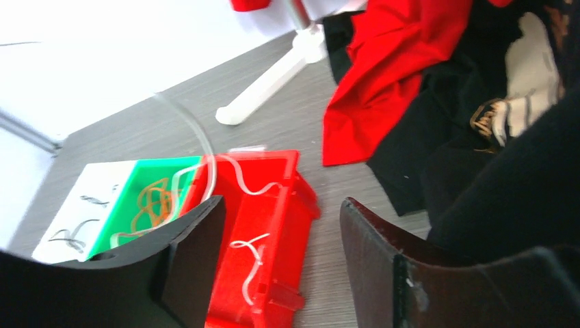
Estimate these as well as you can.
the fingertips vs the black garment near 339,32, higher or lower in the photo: lower
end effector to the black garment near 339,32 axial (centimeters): 33.1
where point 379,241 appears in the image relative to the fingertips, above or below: below
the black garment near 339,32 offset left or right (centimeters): 7.9 to the right
